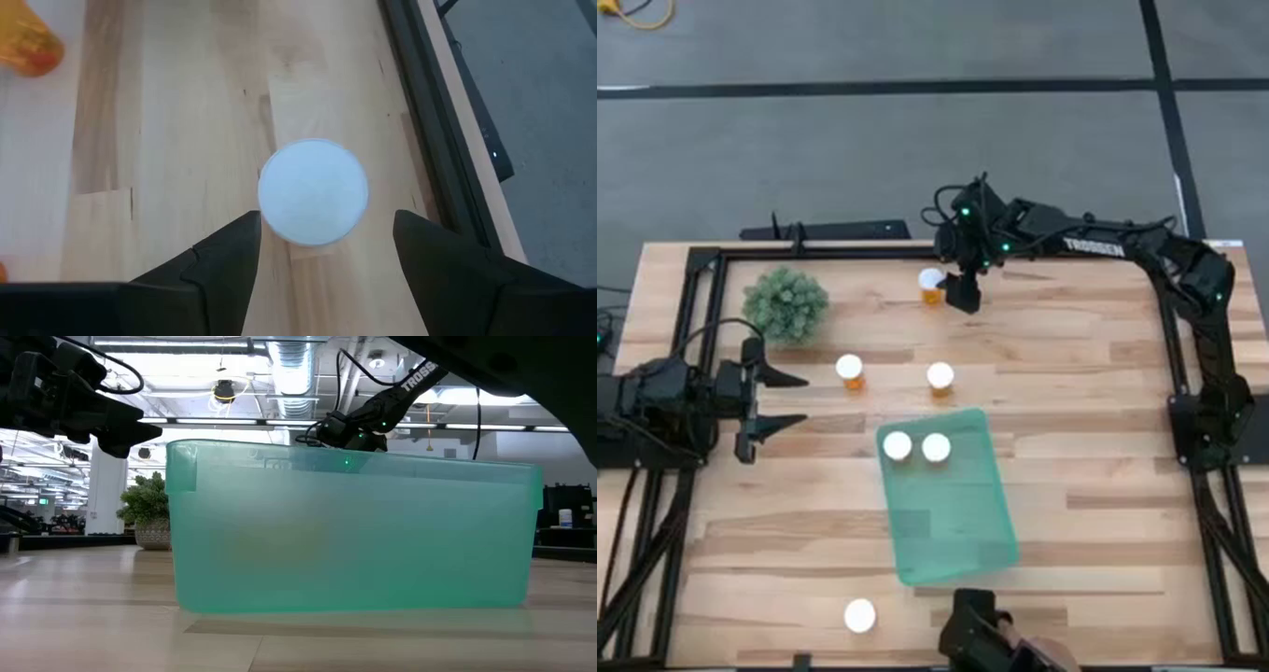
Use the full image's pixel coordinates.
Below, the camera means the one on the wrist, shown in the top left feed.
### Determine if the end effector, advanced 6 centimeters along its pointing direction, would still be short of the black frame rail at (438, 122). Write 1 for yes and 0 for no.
1

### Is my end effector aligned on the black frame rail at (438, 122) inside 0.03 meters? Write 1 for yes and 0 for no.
0

